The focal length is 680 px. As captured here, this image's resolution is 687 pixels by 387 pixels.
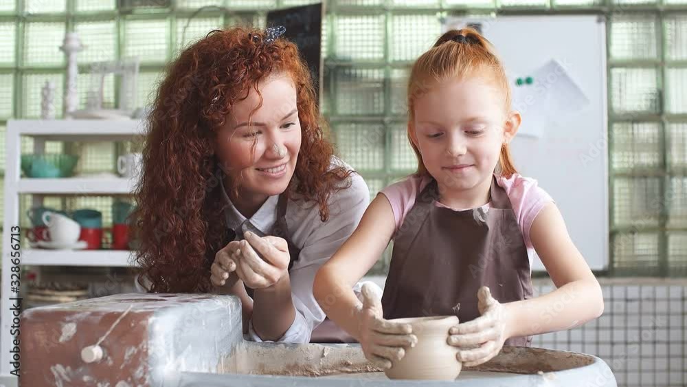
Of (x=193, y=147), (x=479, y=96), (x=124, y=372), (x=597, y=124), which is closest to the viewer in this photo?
(x=124, y=372)

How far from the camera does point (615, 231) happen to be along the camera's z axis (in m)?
2.89

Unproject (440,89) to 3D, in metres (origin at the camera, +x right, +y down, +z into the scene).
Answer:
(0.15, -0.16, 1.03)

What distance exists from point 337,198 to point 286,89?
258 millimetres

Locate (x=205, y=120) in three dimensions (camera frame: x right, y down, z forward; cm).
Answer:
(-25, -13, 123)

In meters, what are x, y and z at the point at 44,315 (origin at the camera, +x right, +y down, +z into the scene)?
(-0.32, 0.13, 0.74)

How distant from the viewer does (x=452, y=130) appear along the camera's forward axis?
3.34ft

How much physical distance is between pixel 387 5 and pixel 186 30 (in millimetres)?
924

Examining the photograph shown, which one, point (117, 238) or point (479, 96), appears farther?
point (117, 238)

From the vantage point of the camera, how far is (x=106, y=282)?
10.1 ft

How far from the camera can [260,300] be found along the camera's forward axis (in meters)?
1.14

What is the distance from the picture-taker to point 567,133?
2889 millimetres

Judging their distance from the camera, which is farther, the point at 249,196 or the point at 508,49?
the point at 508,49

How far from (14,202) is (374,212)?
7.34 ft

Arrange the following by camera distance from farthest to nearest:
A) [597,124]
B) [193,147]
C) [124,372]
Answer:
[597,124] > [193,147] > [124,372]

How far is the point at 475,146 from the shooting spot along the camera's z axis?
1.03 m

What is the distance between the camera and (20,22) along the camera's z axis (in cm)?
319

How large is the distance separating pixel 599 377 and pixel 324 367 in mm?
384

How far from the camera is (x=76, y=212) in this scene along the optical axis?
2912 millimetres

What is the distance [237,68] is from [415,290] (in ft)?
1.59

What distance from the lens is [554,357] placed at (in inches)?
35.7

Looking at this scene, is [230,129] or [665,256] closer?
[230,129]

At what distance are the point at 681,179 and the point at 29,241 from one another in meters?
2.76
